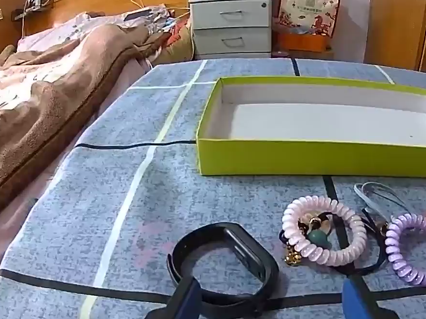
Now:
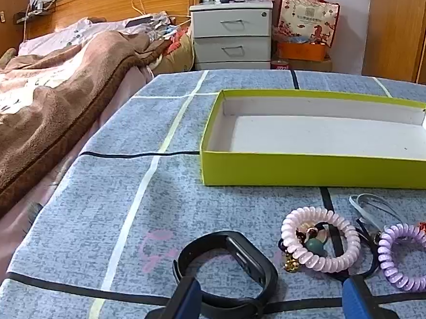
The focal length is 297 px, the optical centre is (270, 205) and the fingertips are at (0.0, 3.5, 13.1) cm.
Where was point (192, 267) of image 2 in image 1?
[188, 261]
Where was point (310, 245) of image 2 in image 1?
[313, 237]
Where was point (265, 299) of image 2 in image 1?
[265, 295]
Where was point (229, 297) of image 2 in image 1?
[226, 293]
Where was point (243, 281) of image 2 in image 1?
[242, 275]
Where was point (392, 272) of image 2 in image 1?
[401, 264]
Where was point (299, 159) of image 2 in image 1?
[300, 146]
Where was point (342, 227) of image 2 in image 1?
[347, 218]
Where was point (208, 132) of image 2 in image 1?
[205, 120]
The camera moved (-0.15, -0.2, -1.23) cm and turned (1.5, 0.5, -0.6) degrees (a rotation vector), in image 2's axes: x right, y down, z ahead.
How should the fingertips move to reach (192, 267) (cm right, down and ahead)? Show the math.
Same point in image 1: (188, 261)
Lens distortion: small
With the camera's turn undone = (188, 261) rotated by (-1.5, -0.5, 0.6) degrees = (184, 268)
Shift in x = 184 - 192 = -8 px, too small to triangulate
Depth by eye: about 18.8 cm
Right of the camera: about -5.1 cm
Down from the camera: about 4.1 cm
Offset = (right, down, depth) - fingertips = (-5.1, 4.1, 18.8) - (0.0, 3.5, 13.1) = (-5.1, 0.6, 5.7) cm
Between the fingers? no
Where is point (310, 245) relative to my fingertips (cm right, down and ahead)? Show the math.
Same point in image 1: (313, 237)
Lens distortion: small
With the camera's turn undone = (313, 237) rotated by (-1.5, -0.5, 0.6) degrees = (310, 245)
Shift in x = 310 - 310 = 0 px, too small to triangulate
Depth by eye: about 19.1 cm
Right of the camera = (x - centre x) * depth / focal length = (310 - 270) * 19.1 / 297 = 2.6 cm
Down from the camera = (y - centre y) * depth / focal length = (245 - 205) * 19.1 / 297 = 2.6 cm
Offset = (right, down, depth) - fingertips = (2.6, 2.6, 19.1) - (0.0, 3.5, 13.1) = (2.6, -0.9, 6.0) cm
Between the fingers? no
